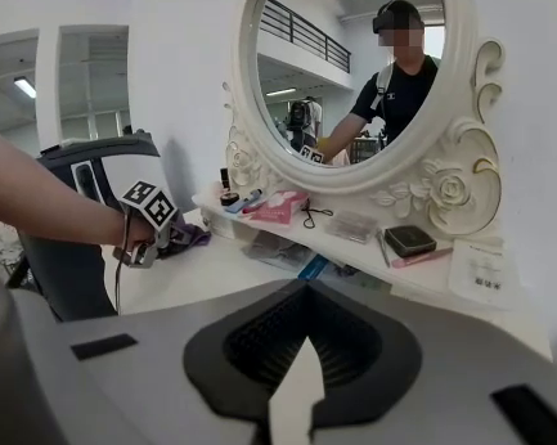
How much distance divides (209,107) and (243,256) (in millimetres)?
510

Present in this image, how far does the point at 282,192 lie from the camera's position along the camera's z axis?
422mm

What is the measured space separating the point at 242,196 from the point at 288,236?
0.251 metres

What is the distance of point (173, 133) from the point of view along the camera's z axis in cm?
87.1

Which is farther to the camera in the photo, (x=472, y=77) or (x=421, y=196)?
(x=421, y=196)

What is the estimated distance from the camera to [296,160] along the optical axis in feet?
1.405

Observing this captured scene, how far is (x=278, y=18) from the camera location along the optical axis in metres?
2.499

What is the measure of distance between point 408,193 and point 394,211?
0.045 meters

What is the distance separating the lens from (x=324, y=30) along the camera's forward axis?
124.51 inches

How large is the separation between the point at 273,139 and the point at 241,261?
11.82 inches

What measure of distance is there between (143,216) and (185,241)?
0.139 metres

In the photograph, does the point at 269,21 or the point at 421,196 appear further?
the point at 269,21

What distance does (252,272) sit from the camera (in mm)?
416

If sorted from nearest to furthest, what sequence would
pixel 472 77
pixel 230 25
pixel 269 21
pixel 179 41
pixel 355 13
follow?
pixel 472 77, pixel 230 25, pixel 179 41, pixel 269 21, pixel 355 13

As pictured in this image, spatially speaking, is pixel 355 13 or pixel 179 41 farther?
pixel 355 13

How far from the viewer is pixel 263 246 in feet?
1.522

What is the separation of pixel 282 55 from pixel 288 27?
90.1 cm

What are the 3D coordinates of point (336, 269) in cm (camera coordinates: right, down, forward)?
(11.4, 9.7, 38.2)

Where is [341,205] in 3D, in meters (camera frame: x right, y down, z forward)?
(0.129, -0.034, 0.387)

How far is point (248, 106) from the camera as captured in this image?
1.437 feet

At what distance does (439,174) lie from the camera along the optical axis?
23.1cm

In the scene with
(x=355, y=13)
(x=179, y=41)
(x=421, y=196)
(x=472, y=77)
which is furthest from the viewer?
(x=355, y=13)

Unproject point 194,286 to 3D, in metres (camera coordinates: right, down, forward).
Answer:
(-0.169, 0.131, 0.390)
